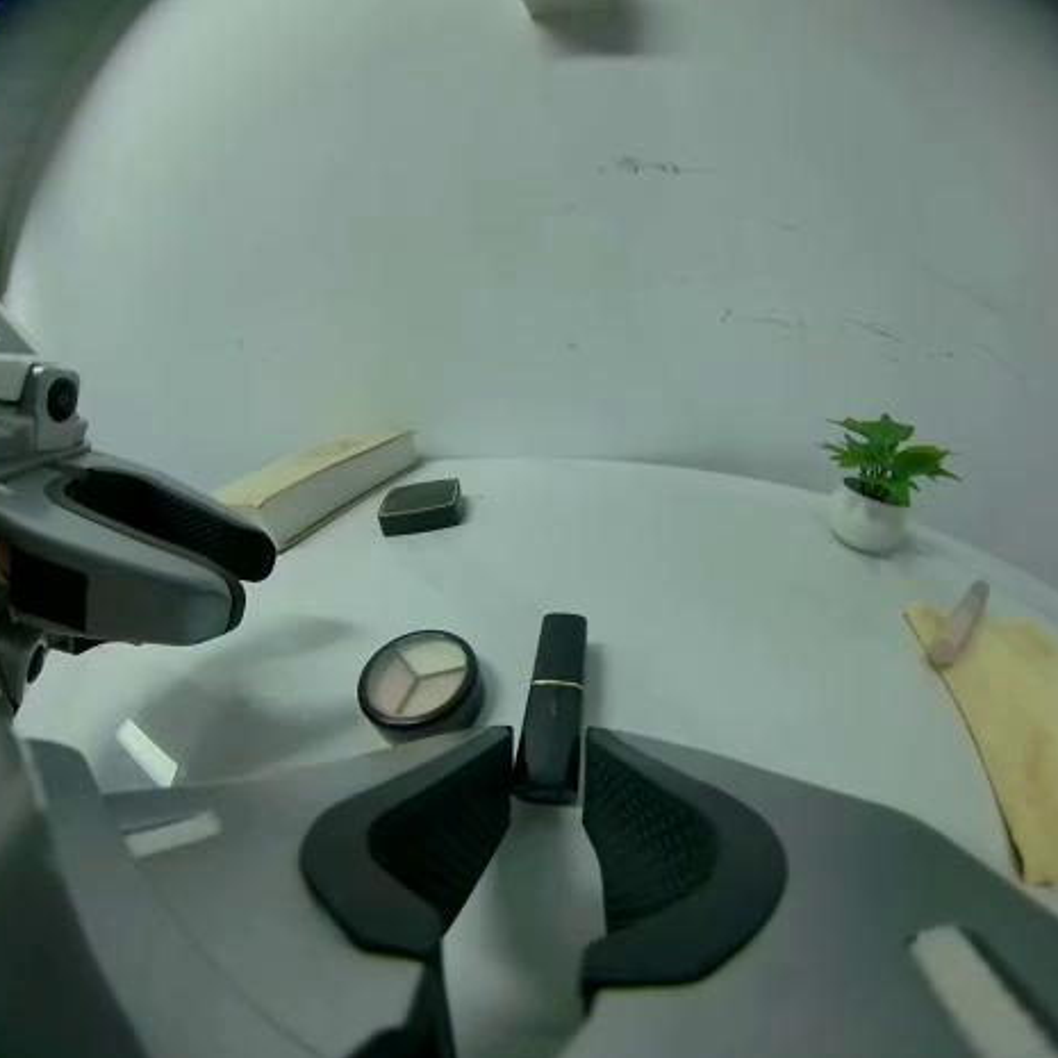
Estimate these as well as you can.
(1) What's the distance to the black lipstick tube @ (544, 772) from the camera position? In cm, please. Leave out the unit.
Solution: 9.1
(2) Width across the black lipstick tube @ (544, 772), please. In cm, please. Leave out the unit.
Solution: 1.9
